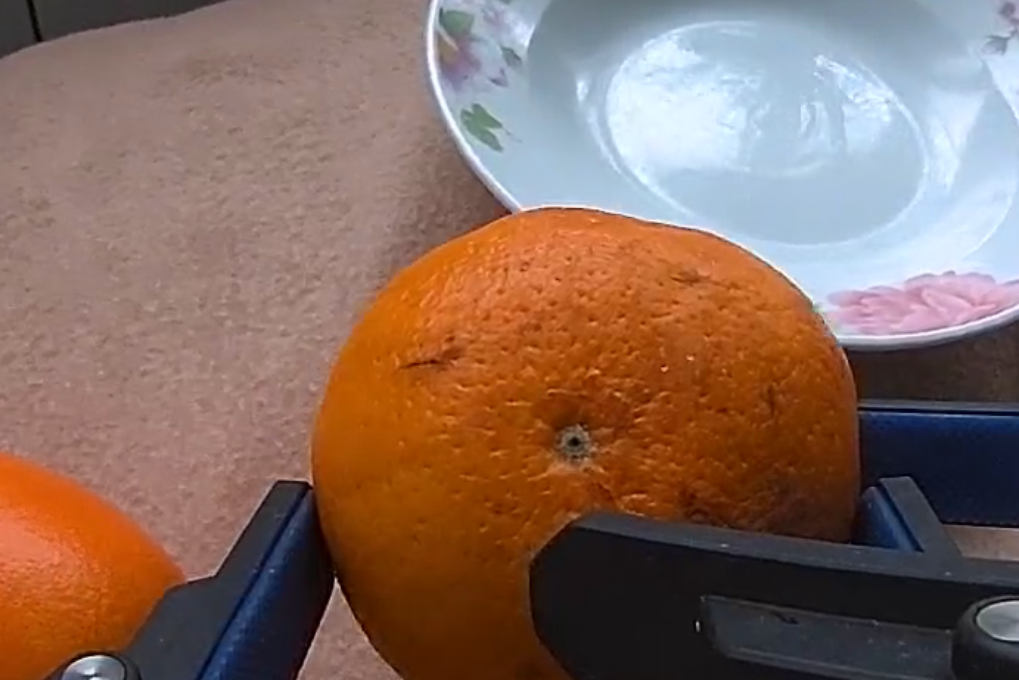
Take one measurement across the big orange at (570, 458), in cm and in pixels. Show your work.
Physical span ≈ 6.9 cm
Opposite edges: (387, 661), (753, 256)
Span in pixels = √((753 - 387)² + (661 - 256)²) = 546 px
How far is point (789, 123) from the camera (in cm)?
24.2
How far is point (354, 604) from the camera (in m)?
0.106
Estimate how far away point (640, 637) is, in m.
0.081
